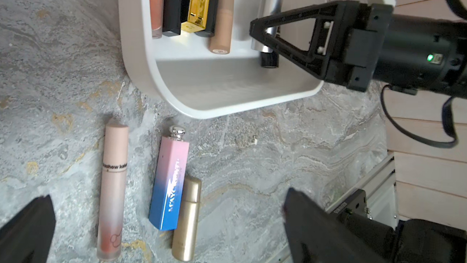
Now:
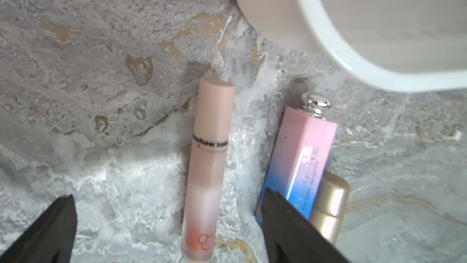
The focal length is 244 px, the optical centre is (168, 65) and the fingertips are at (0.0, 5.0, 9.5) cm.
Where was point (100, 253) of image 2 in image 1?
out of view
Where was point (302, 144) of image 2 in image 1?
[171, 158]
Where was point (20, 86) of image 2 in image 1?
out of view
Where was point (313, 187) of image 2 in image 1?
[180, 185]
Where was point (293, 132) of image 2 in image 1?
[166, 152]
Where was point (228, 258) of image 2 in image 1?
[132, 256]
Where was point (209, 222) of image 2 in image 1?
[117, 224]
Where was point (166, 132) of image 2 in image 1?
[83, 166]
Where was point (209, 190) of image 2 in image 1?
[115, 200]
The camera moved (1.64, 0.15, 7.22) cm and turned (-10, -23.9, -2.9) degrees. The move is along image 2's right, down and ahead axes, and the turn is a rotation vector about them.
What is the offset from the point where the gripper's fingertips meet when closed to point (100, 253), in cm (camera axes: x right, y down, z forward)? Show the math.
Same point in image 1: out of view, so can't triangulate
Depth ≈ 13.5 cm
Right of the camera ≈ -3.7 cm
Down from the camera ≈ 9.7 cm
From the fingertips = (right, down, depth) - fingertips = (-3.7, 9.7, 13.5) - (0.0, 5.0, 9.5) = (-3.7, 4.7, 4.0) cm
Between the fingers? no
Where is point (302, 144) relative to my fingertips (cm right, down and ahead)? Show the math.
Same point in image 1: (171, 158)
Lens distortion: small
With the camera's turn undone = (171, 158) rotated by (10, 23.9, 2.9) degrees = (273, 120)
Disparity in x = 273 - 302 = -29 px
Pixels from centre = 273 - 168 = 105 px
Depth = (focal length * move right - pixels from centre * move ahead) / disparity = (244 * 1.64 - 105 * 7.22) / (-29) = (400.16 - 758.1) / (-29) = -357.94 / (-29) = 12.3 cm
Right of the camera ≈ 6.8 cm
Down from the camera ≈ 3.7 cm
From the fingertips = (right, down, depth) - fingertips = (6.8, 3.7, 12.3) - (0.0, 5.0, 9.5) = (6.8, -1.3, 2.8) cm
Between the fingers? no
